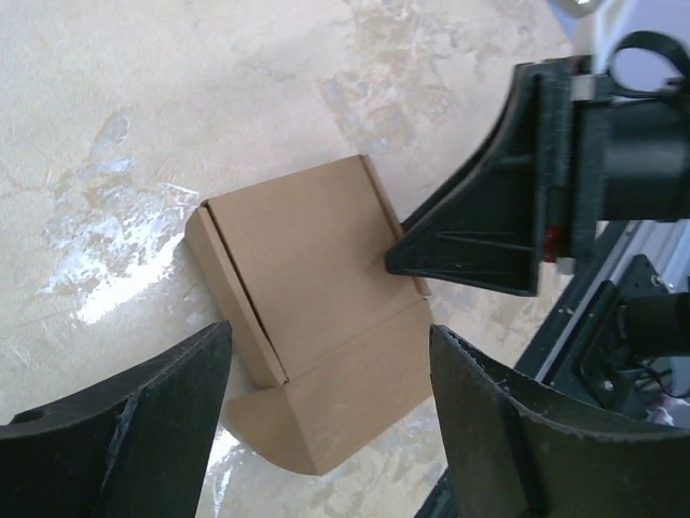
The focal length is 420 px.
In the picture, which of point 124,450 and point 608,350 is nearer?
point 124,450

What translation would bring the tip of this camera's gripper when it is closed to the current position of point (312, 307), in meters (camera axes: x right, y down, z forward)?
(-0.014, 0.000, 0.081)

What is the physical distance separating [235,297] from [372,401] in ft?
0.323

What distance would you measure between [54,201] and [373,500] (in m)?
0.275

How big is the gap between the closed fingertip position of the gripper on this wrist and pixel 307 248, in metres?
0.094

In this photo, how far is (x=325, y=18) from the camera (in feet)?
1.160

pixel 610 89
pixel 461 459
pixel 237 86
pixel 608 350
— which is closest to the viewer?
pixel 461 459

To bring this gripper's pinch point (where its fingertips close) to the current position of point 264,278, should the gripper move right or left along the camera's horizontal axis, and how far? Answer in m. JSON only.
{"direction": "left", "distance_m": 0.037}

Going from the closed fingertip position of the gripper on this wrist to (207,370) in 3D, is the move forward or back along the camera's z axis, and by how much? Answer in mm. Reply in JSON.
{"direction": "back", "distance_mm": 27}

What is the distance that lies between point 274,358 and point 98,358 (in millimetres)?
101

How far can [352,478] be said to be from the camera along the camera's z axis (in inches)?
11.18

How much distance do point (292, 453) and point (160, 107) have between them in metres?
0.229

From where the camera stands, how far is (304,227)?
0.777 feet

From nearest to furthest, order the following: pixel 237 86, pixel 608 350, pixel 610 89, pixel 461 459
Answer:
pixel 461 459, pixel 610 89, pixel 237 86, pixel 608 350

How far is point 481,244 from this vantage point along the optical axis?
0.680 feet

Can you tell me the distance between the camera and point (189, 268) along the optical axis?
0.261 meters

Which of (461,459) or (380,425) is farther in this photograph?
(380,425)

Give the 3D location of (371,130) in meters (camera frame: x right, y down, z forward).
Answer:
(0.016, -0.111, 0.353)

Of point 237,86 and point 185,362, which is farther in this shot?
point 237,86

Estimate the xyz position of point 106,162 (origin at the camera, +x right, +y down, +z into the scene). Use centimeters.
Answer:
(-14.8, -6.0, 25.0)

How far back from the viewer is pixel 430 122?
389mm

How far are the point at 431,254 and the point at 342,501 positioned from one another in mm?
179

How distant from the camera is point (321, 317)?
0.231 meters

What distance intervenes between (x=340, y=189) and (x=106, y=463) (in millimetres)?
202

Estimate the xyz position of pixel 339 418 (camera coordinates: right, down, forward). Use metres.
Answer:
(-0.007, 0.085, 0.229)

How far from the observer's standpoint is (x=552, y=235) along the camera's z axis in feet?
0.647

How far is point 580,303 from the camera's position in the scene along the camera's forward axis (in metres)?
0.445
